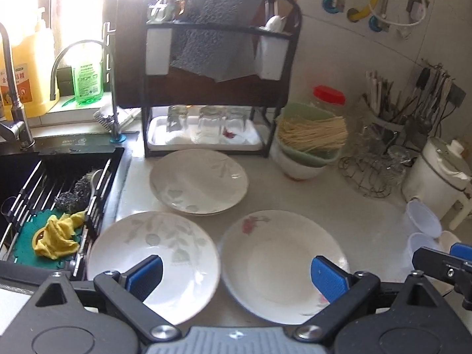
Q: Tell me if the leaf-patterned bowl at (x=200, y=182) would slide into a 30 cm opening without touching the sides. (Y/N)
A: Y.
Q: So how far away from us is the white bowl at (x=297, y=171) in this picture? Give it in cm. Number only.
A: 50.4
Q: What is the direct line distance between the black rack at (x=183, y=88) and the leaf-patterned bowl at (x=200, y=182)? Give it in cm. Number only.
A: 21.2
Q: Determine the distance from the white bowl at (x=297, y=171) to the yellow cloth at (x=53, y=243). Give it in cm. Number only.
A: 52.5
Q: closer one? the plain white plate at (x=187, y=252) / the leaf-patterned bowl at (x=200, y=182)
A: plain white plate
